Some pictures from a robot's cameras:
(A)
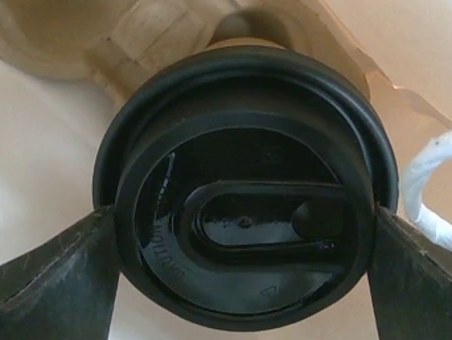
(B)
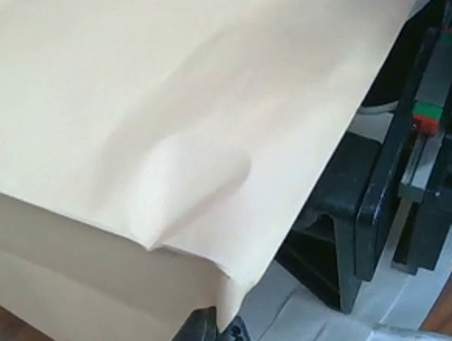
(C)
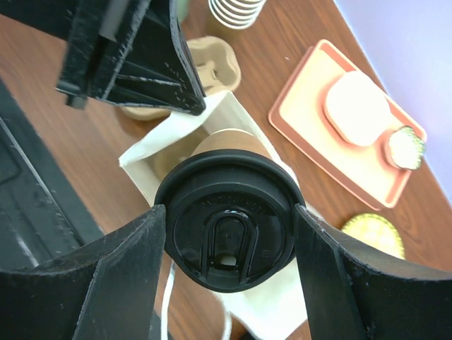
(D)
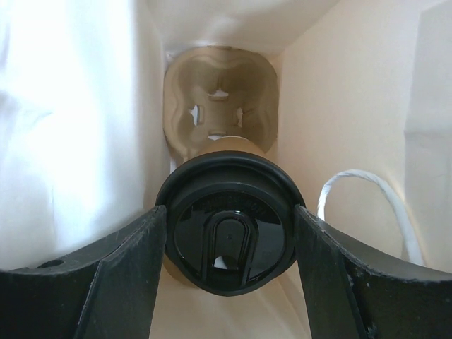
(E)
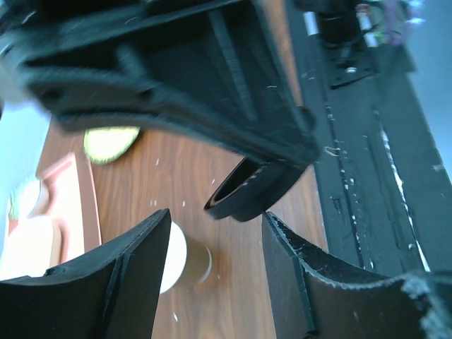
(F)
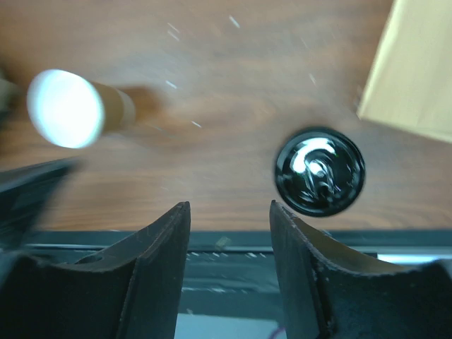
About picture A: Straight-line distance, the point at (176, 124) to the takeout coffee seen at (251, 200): 28 mm.
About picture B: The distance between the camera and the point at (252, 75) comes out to 164 mm.
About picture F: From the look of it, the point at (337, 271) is 60 mm from the camera.
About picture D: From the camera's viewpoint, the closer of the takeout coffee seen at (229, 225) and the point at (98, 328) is the point at (98, 328).
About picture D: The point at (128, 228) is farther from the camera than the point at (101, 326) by 30 mm.
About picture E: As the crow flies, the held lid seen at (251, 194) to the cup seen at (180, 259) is 223 mm.
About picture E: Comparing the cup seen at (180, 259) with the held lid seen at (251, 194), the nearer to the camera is the held lid.
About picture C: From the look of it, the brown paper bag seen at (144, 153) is 225 mm from the camera.
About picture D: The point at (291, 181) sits 140 mm from the camera.
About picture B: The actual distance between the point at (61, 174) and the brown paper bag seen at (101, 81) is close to 34 mm.
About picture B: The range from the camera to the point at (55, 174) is 160 mm.
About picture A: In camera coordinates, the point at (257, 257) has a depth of 134 mm.
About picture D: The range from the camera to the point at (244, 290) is 152 mm.
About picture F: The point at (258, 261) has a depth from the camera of 418 mm.
